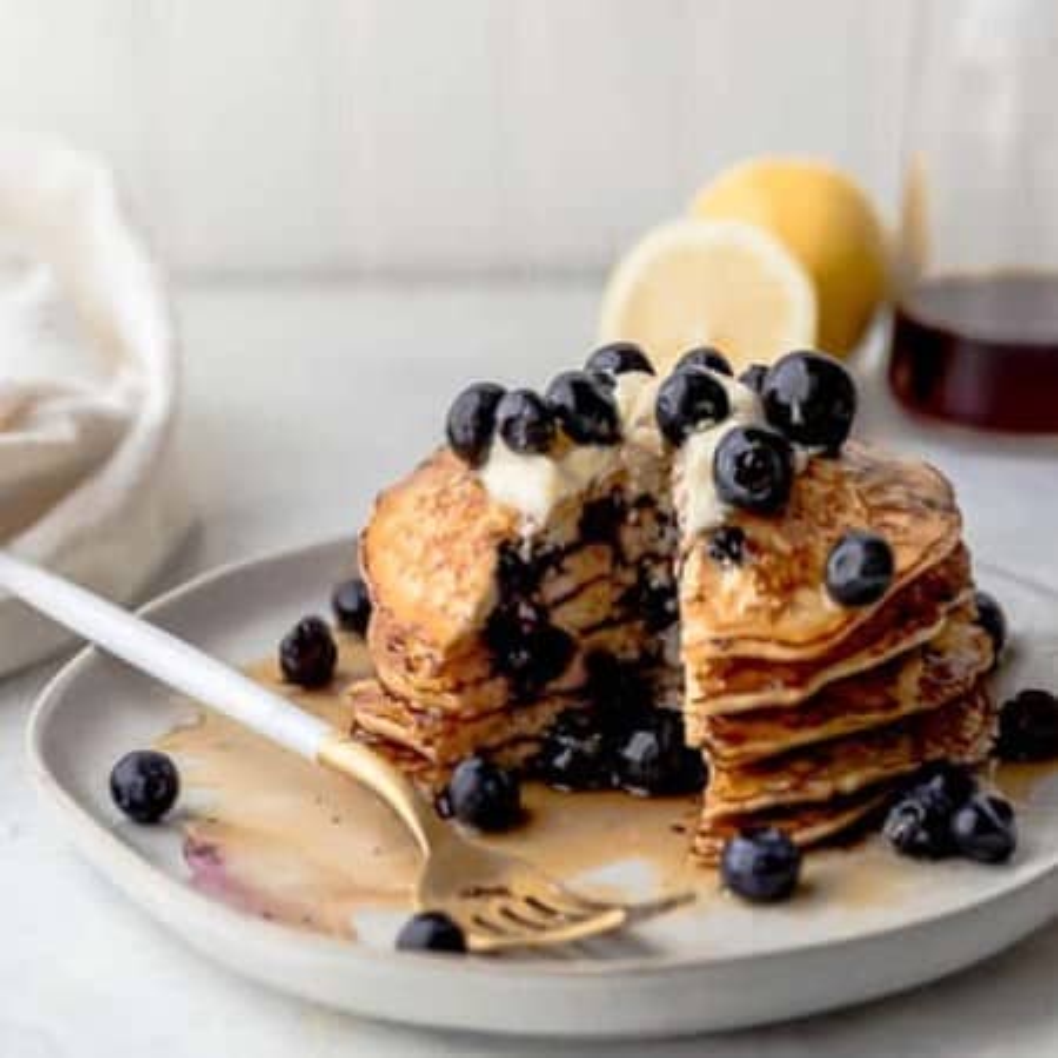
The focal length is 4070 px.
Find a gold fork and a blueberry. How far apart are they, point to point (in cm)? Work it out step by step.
Gold fork: at (483, 871), depth ≈ 77.5 cm
Blueberry: at (809, 400), depth ≈ 82.1 cm
Difference in the image plane ≈ 11.2 cm
Depth difference = 82.1 − 77.5 = 4.6 cm
Straight-line distance = √(difference in the image plane² + depth difference²) = √(11.2² + 4.6²) = 12.1 cm
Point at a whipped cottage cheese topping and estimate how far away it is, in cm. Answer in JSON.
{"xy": [579, 459], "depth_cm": 83.9}
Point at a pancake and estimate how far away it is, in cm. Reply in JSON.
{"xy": [854, 699], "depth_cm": 80.1}
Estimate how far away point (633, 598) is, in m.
0.863
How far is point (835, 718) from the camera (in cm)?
79.9
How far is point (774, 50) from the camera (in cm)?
118.3
